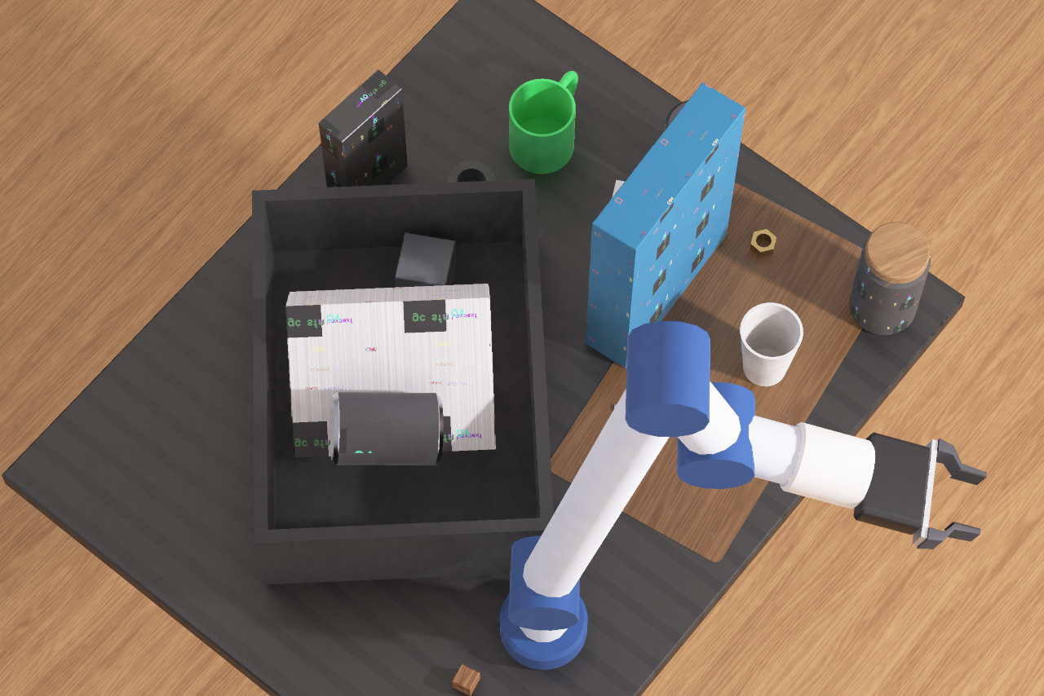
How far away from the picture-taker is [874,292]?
290.2 cm

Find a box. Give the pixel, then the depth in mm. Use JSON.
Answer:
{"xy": [392, 357], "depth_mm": 2841}

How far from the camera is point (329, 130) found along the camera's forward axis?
9.517 feet

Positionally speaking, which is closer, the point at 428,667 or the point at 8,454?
the point at 428,667

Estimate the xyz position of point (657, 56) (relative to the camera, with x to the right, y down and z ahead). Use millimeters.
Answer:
(202, -434, 4114)

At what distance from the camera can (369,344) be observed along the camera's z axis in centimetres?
283.7

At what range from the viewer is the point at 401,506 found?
2.899 metres

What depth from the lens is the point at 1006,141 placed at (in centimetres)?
405.4

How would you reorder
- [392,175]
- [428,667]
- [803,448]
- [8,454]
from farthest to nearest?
[8,454], [392,175], [428,667], [803,448]

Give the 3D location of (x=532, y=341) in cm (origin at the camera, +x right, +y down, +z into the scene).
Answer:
(1.1, -0.6, 285.2)

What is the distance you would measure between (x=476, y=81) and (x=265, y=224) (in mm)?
347

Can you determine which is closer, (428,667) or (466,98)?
(428,667)

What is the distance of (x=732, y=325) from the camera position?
299.2 centimetres

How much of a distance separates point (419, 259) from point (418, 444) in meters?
0.261

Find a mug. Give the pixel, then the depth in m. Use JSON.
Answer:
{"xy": [543, 124], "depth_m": 3.095}

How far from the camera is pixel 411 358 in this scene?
2842mm

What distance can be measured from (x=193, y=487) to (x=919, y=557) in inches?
49.17

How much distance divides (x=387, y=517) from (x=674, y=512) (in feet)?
0.988

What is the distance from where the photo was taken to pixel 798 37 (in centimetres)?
413.0
